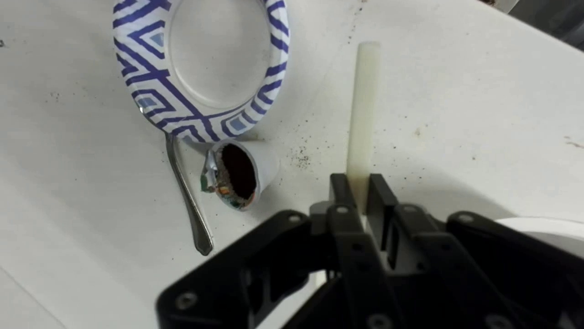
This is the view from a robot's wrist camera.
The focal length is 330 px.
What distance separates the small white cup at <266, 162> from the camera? About 0.258 m.
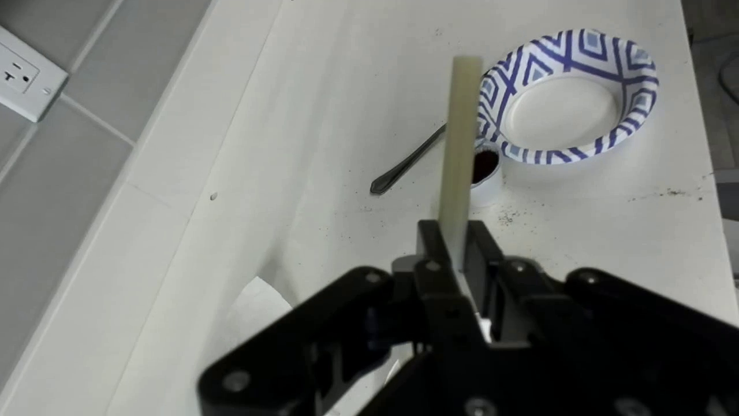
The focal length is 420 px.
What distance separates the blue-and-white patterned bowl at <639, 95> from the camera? About 0.343 m.
